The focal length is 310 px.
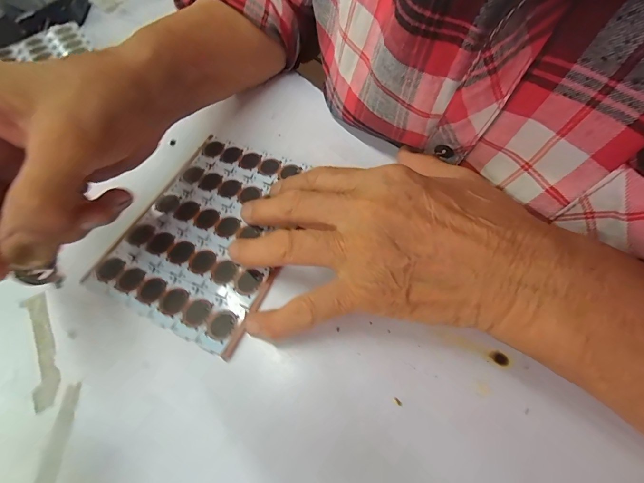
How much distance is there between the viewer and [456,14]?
13.9 cm

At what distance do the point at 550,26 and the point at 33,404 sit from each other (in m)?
0.313

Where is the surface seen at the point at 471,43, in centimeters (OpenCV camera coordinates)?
(7.2, -9.5, 15.0)

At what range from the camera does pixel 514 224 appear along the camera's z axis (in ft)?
0.475

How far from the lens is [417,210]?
0.501ft

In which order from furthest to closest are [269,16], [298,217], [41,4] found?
[41,4] → [269,16] → [298,217]

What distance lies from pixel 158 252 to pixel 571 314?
22.9cm

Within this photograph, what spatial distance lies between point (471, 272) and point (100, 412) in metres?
0.205

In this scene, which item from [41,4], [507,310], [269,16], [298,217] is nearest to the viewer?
[507,310]

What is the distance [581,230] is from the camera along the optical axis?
160 mm

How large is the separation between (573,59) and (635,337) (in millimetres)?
116

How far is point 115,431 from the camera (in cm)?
16.3

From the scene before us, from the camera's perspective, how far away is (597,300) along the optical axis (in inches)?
4.73

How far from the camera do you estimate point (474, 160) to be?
19.8 centimetres

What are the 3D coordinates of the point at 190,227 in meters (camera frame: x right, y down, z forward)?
(-0.094, -0.010, 0.223)

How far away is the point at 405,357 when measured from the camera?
6.71 inches

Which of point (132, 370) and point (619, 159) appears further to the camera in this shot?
point (132, 370)

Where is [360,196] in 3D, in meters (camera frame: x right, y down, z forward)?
(0.020, -0.024, 0.164)

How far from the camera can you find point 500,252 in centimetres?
13.8

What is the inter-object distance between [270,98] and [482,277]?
0.822 ft

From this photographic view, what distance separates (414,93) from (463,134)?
3.7 centimetres

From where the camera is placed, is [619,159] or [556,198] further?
[556,198]

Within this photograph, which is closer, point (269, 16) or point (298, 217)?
point (298, 217)
